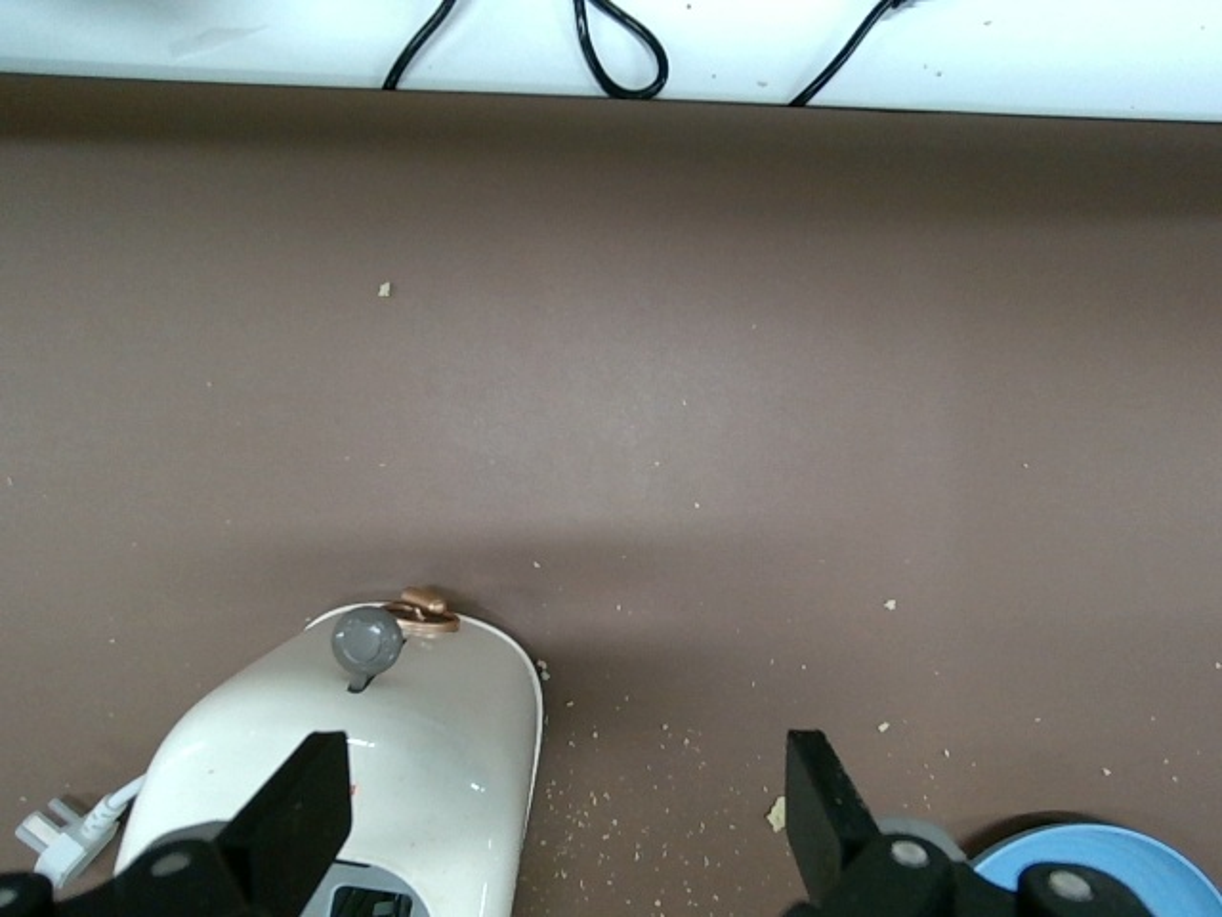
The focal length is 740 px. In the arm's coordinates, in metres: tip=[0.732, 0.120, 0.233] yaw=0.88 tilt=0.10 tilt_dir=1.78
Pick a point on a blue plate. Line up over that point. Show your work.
Blue plate: at (1159, 877)
Where the gripper would land: (572, 577)
Error right in the image ≈ 0.327 m
Error up in the image ≈ -0.179 m
Image right, in the arm's axes = (cos(yaw), sin(yaw)) = (cos(0.88), sin(0.88)) = (0.637, 0.771)
Image up, in the arm's axes = (-sin(yaw), cos(yaw)) = (-0.771, 0.637)
Move = error right · image right + error up · image up = 0.327 · (0.637, 0.771) + (-0.179) · (-0.771, 0.637) = (0.346, 0.138) m
Target = tip + move = (0.732, 0.120) + (0.346, 0.138) = (1.078, 0.258) m
Distance to move = √(0.346² + 0.138²) = 0.373 m
Lined up to begin with (within 0.02 m)? 0.373 ≥ 0.02, so no
